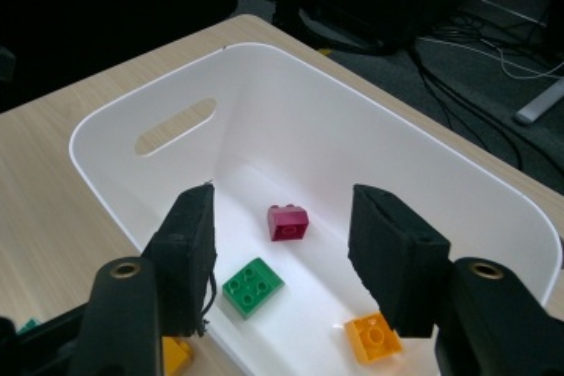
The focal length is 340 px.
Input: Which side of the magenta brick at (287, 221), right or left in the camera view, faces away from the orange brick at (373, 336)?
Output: Left.
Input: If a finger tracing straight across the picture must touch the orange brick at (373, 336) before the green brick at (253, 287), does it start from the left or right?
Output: Right.
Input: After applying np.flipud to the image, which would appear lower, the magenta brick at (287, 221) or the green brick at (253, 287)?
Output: The magenta brick.
